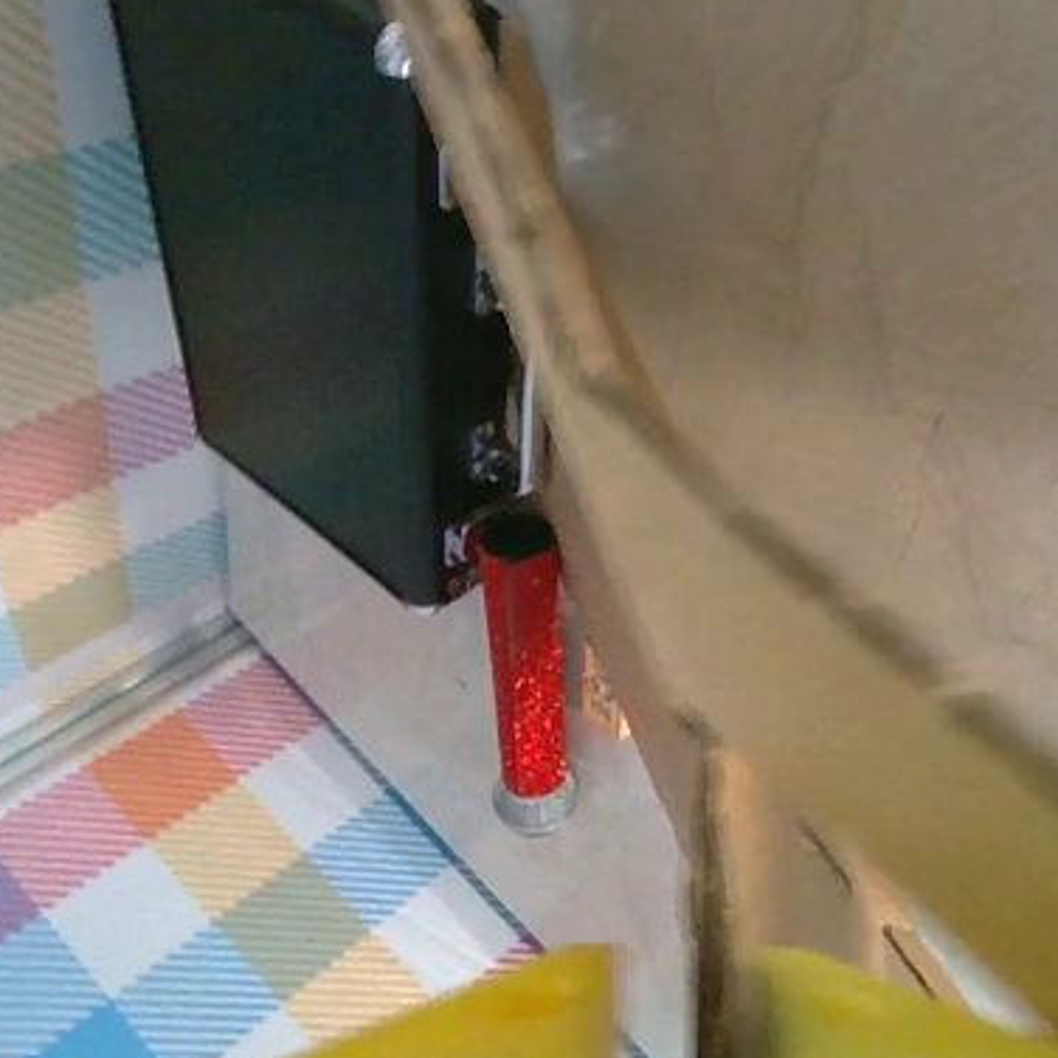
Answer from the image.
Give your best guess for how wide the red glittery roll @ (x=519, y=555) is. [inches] Roughly 1.5 in
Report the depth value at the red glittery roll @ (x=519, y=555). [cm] Roughly 53.7 cm
